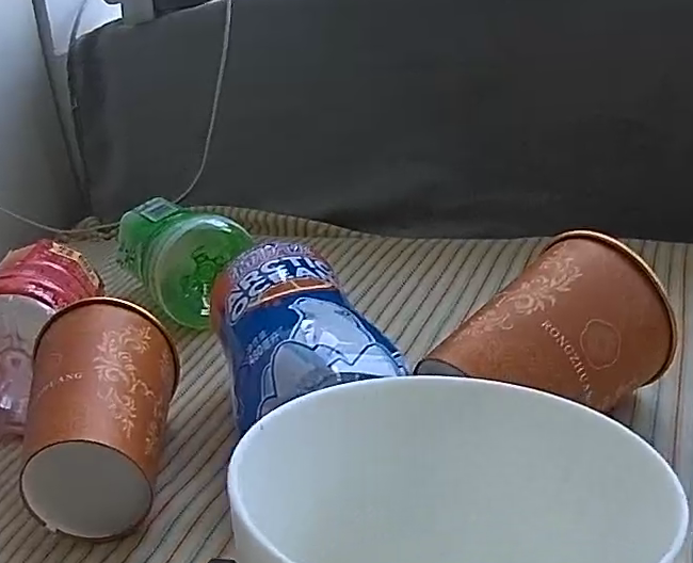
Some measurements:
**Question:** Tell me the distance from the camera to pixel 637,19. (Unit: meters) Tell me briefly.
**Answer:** Roughly 0.375 m.

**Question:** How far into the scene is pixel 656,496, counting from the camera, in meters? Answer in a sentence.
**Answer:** Its depth is about 0.096 m.

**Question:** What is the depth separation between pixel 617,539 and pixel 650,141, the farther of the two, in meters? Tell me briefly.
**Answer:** 0.295 m more distance.

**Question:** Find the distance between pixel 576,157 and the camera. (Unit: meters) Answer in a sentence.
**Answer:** I'd estimate 0.425 m.

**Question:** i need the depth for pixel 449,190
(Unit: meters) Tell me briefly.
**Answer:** Somewhere near 0.473 m.

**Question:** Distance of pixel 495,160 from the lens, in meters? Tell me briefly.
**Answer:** About 0.452 m from the camera.

